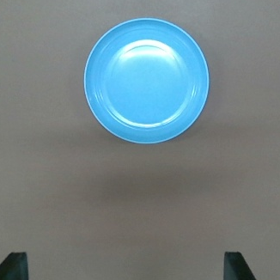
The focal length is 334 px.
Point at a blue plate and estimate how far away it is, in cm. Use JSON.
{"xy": [146, 81], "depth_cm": 53.9}
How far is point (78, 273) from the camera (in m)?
0.62
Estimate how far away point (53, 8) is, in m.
0.52
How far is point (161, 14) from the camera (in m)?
0.53
